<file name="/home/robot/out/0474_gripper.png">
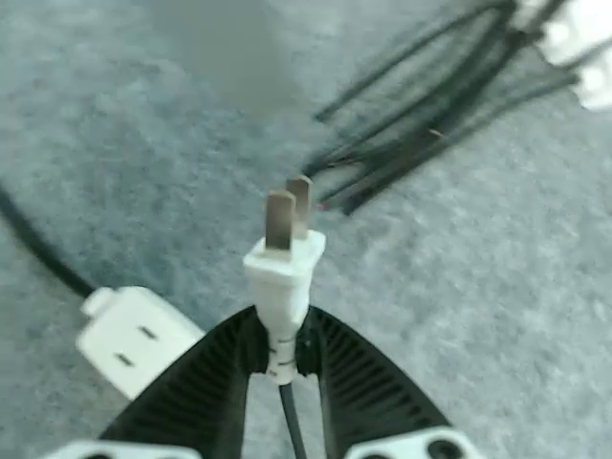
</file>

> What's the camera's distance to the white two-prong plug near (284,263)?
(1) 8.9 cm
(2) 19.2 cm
1
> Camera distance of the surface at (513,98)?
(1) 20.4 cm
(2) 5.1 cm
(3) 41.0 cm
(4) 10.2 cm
1
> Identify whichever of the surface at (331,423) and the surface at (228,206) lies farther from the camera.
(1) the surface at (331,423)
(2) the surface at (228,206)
2
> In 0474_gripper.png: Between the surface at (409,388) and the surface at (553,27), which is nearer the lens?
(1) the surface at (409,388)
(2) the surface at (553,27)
1
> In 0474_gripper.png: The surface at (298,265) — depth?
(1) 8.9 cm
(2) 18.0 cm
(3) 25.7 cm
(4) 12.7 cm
1
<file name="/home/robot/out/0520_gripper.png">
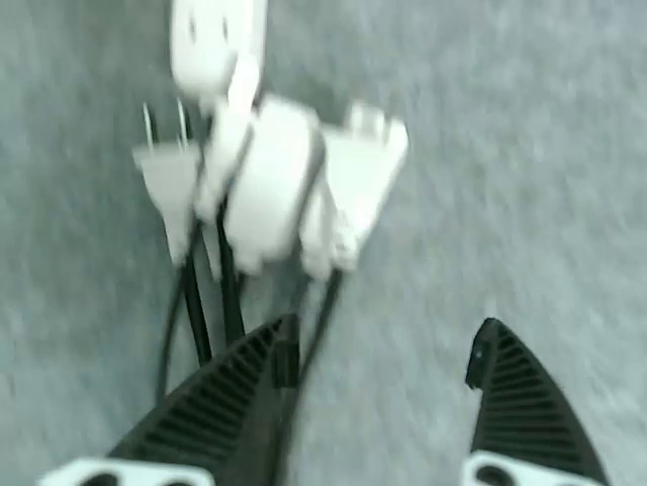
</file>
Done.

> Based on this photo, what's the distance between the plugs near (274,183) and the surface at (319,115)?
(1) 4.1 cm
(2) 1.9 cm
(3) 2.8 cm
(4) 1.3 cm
1
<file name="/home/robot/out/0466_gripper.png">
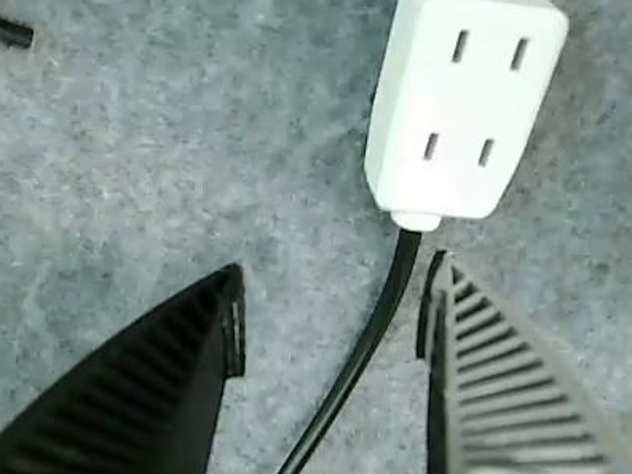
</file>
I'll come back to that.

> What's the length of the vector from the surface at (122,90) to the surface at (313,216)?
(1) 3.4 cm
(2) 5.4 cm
2
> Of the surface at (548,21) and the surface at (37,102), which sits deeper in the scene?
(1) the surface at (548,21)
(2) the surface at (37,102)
2
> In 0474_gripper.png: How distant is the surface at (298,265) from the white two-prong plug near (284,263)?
0.3 cm
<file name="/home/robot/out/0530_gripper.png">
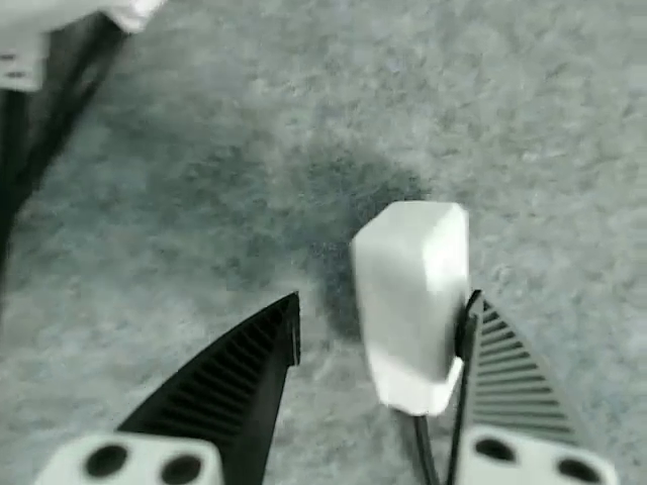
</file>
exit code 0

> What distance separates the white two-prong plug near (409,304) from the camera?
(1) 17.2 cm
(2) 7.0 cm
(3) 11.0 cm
3
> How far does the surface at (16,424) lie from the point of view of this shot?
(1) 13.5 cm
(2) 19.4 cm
1
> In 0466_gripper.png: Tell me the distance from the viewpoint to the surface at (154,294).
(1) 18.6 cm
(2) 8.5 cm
1
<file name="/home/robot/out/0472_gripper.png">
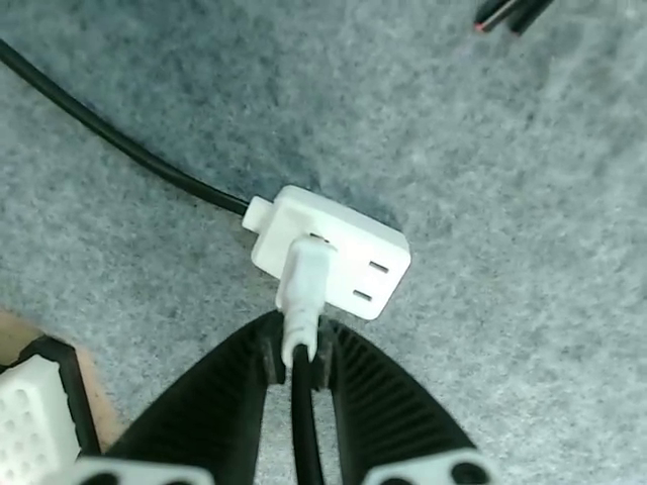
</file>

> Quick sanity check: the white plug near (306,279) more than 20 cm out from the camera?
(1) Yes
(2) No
2
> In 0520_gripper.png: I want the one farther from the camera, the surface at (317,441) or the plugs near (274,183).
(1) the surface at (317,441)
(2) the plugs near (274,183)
1
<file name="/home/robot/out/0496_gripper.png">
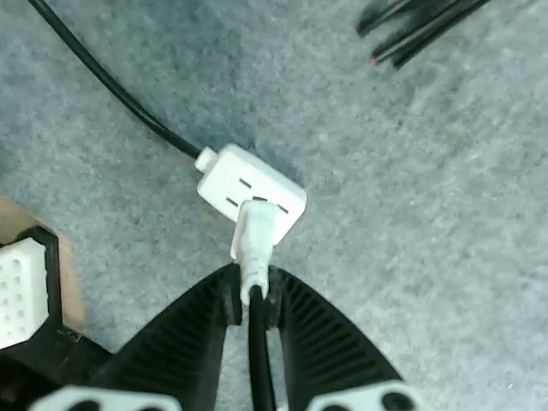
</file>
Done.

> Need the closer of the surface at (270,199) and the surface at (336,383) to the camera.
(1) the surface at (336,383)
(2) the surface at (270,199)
1
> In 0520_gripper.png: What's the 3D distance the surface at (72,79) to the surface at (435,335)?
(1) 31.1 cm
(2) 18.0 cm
2
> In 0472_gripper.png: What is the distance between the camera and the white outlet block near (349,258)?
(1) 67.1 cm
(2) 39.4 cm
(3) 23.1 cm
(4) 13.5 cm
4
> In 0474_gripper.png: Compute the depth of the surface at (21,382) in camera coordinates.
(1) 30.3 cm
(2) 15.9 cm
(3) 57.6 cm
2
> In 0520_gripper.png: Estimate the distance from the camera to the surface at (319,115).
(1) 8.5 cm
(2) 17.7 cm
2
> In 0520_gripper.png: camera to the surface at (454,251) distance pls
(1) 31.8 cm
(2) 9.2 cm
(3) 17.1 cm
3
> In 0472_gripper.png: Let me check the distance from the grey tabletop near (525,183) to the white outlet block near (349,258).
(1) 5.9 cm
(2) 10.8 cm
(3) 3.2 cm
1
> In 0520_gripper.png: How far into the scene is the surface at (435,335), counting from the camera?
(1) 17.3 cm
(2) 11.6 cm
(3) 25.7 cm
1
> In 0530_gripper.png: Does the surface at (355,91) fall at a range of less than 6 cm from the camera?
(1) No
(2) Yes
1
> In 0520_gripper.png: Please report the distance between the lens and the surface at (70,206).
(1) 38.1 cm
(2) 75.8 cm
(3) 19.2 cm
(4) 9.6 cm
3
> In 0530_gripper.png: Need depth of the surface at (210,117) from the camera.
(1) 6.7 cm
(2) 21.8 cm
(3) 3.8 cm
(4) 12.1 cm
4
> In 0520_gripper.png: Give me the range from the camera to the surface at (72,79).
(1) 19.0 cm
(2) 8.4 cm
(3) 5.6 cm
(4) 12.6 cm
1
